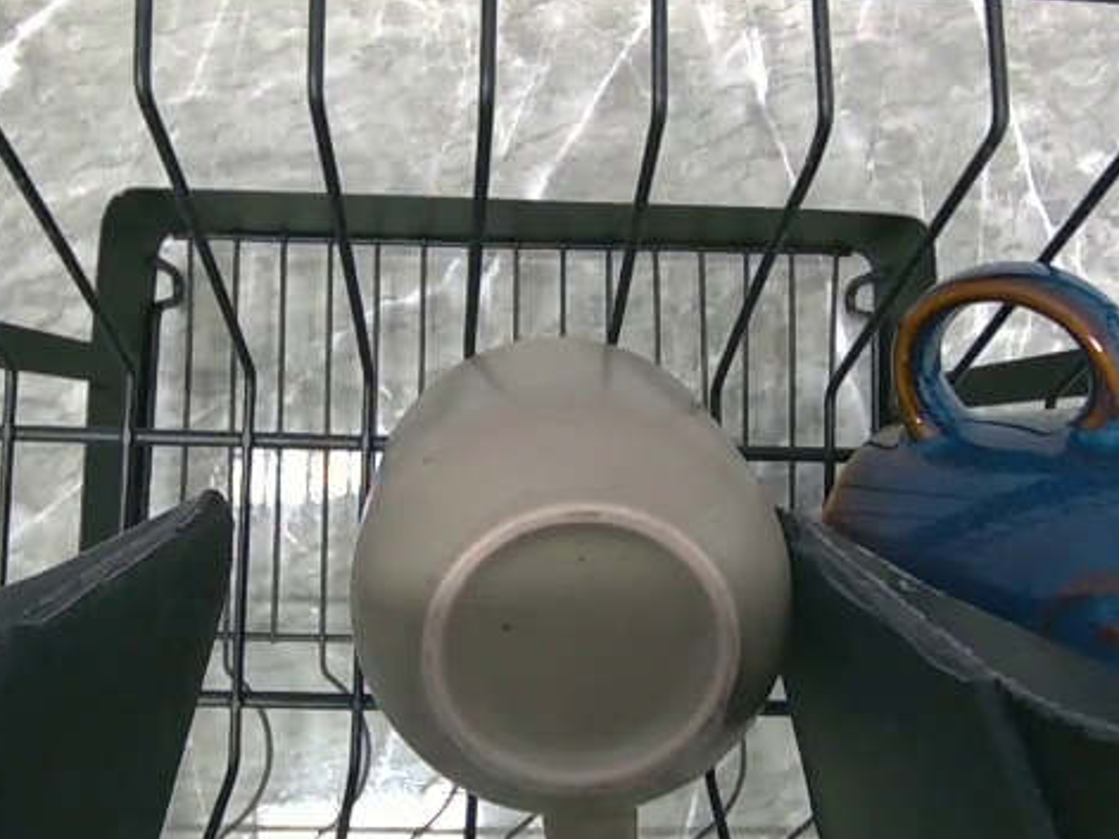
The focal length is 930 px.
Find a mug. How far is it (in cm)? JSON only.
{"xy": [571, 564], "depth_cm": 10.9}
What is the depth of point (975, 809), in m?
0.078
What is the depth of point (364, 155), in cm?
37.8
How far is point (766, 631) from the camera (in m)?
0.119
